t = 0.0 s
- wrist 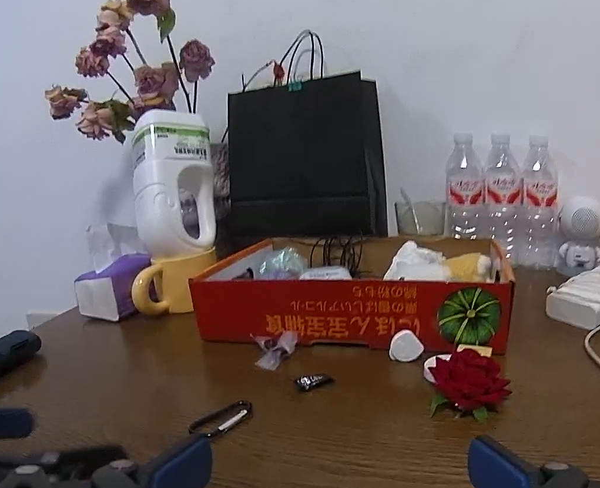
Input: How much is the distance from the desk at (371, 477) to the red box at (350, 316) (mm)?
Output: 189
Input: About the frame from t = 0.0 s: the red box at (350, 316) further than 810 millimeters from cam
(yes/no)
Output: no
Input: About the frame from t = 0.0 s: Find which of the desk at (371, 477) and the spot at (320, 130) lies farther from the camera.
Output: spot at (320, 130)
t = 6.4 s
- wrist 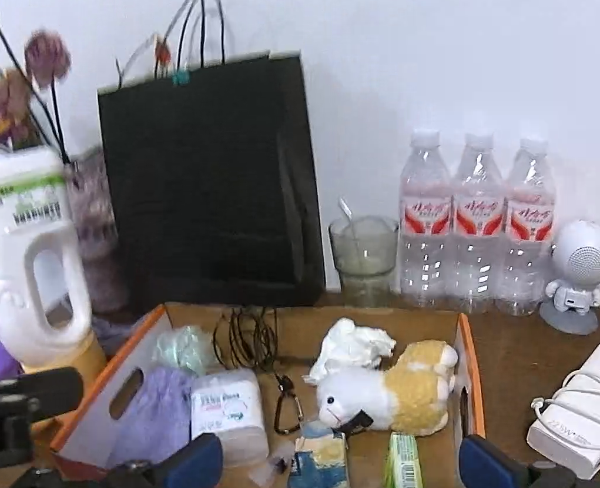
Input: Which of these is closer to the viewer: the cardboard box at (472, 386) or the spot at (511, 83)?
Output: cardboard box at (472, 386)
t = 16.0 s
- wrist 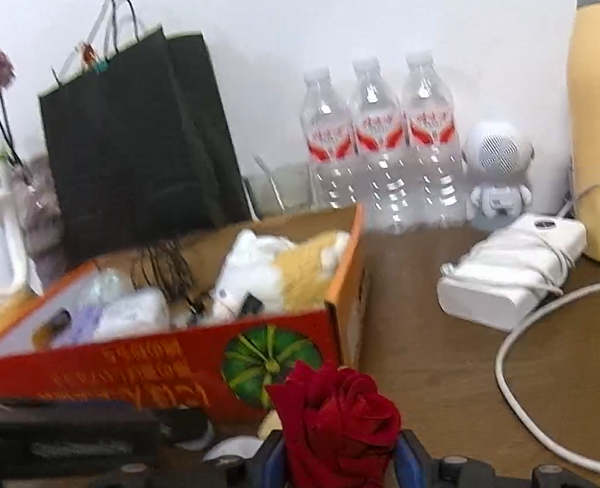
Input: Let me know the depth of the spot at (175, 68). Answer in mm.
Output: 485
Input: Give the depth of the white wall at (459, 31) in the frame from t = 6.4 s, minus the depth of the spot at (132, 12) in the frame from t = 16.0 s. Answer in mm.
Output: -101
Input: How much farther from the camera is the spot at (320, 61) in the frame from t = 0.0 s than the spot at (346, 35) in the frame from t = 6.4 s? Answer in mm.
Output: 269
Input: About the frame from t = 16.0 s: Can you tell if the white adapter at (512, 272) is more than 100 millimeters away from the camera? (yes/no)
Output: yes
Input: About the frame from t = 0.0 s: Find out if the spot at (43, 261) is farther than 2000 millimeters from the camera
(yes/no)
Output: no
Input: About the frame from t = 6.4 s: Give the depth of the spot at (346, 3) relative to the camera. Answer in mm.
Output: 472
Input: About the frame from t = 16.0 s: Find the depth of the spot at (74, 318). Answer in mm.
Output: 428
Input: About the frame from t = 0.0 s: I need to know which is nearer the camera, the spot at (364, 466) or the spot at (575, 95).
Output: spot at (364, 466)
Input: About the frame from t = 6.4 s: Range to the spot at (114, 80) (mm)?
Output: 589
